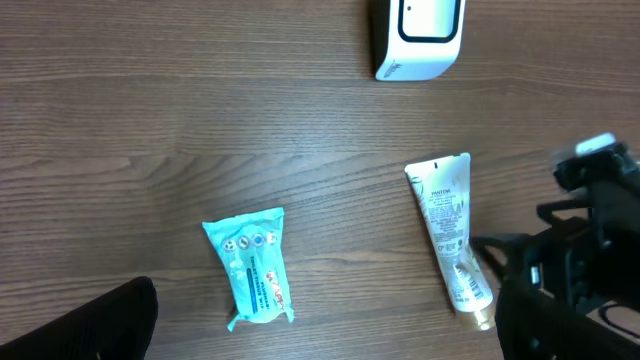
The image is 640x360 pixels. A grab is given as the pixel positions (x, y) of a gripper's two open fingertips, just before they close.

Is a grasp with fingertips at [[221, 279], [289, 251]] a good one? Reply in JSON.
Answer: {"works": true}

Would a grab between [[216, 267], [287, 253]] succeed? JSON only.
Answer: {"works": true}

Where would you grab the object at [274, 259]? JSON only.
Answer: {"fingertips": [[216, 274], [292, 261]]}

